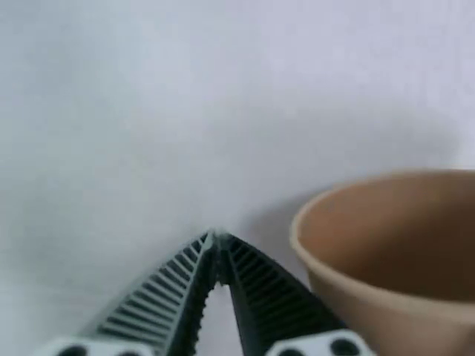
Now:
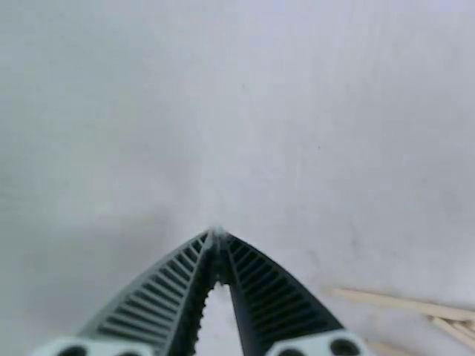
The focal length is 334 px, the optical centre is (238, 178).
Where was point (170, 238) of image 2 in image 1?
hidden
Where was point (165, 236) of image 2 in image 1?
hidden
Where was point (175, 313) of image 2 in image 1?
on the gripper
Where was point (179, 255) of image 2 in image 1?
on the gripper
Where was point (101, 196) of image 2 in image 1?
hidden
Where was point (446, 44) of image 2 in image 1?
out of view
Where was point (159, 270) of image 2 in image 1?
on the gripper
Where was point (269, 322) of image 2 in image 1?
on the gripper
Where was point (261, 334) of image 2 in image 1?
on the gripper
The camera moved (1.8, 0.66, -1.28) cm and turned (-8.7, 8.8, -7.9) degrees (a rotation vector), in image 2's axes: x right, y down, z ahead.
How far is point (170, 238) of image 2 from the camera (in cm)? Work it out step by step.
Same point in image 1: hidden, so can't triangulate
Estimated depth ~ 16.1 cm
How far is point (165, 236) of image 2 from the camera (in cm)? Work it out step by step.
Same point in image 1: hidden, so can't triangulate
Estimated depth ~ 16.1 cm
